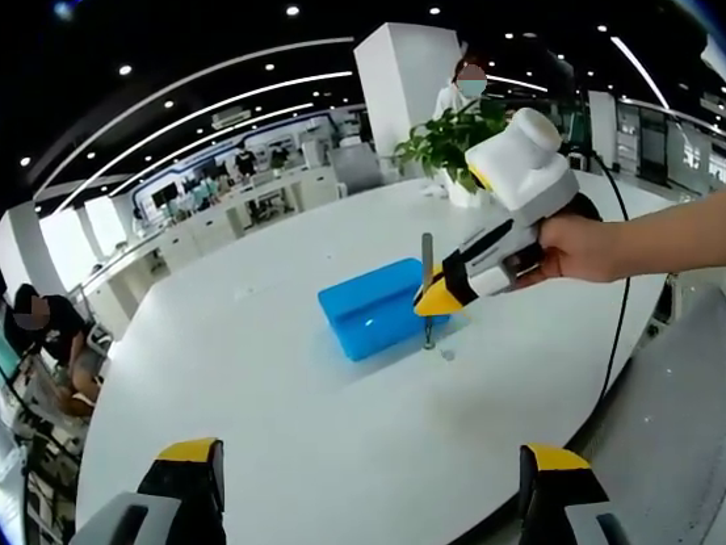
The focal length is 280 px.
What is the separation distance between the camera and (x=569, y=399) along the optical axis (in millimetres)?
217

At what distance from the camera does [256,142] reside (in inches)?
177.42

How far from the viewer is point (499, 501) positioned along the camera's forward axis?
0.155 meters

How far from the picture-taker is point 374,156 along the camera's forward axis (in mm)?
2543

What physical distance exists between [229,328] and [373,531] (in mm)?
445

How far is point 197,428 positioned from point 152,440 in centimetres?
10.2

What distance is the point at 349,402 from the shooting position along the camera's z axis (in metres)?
0.295

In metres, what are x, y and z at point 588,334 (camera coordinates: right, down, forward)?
(0.313, 0.074, 0.284)

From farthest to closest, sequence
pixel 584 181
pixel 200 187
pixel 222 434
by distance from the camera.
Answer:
1. pixel 200 187
2. pixel 584 181
3. pixel 222 434

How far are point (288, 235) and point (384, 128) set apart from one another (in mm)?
2593

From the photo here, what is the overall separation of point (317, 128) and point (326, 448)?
17.844 ft

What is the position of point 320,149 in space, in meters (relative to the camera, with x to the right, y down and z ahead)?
(-0.481, -1.418, 2.926)

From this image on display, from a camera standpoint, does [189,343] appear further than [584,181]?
No

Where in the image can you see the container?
[378, 314]

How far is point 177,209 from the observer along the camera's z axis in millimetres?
3982

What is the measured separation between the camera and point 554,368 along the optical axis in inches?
10.23

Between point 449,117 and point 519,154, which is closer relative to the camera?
point 519,154

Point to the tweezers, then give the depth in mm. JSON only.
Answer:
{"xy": [427, 279], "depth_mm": 260}

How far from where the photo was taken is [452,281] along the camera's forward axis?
231 millimetres
